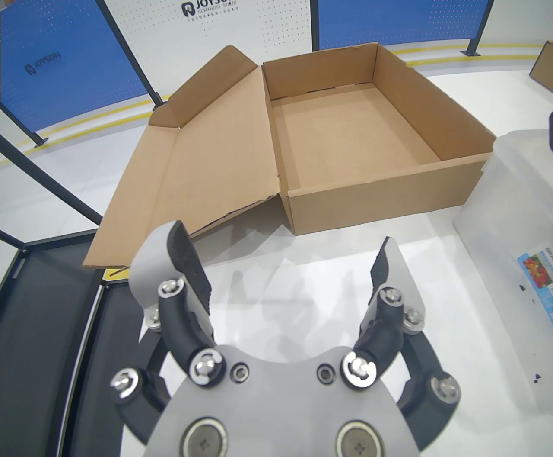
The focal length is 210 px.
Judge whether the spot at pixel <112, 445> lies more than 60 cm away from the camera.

No

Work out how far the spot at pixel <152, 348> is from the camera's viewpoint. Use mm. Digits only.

79

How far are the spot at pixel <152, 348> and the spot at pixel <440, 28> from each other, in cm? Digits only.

227.8

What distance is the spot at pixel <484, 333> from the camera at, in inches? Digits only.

6.0

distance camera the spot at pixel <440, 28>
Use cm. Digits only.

127.0

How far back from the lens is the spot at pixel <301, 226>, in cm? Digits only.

21.8

